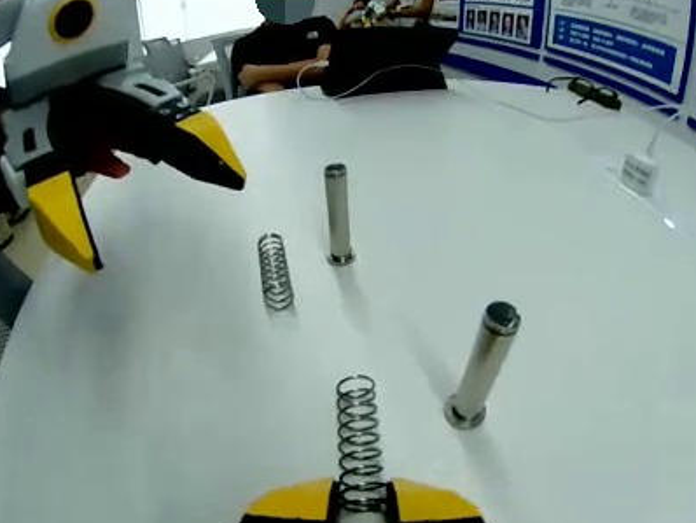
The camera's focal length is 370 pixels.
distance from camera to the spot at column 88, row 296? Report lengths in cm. Depth: 20.3 cm.
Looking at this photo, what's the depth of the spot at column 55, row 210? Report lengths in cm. The spot at column 55, row 210 sits about 10.4 cm away.
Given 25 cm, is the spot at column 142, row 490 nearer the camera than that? Yes.
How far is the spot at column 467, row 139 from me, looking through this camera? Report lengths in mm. The depth is 387 mm.
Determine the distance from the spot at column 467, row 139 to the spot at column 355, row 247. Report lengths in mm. Roughly 246 mm in a straight line.
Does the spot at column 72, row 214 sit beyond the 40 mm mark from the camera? Yes.
